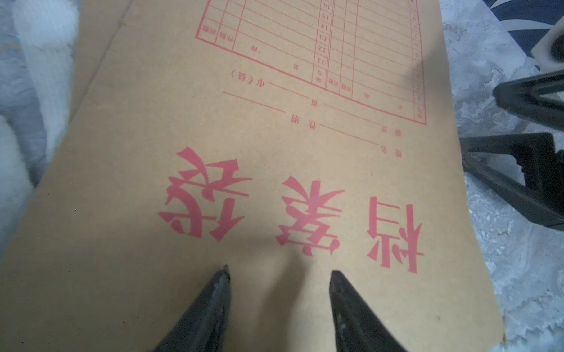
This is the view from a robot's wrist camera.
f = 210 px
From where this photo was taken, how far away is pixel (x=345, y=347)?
About 83 mm.
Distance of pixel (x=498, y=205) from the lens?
About 161 mm.
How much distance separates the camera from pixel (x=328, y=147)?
About 123 mm.
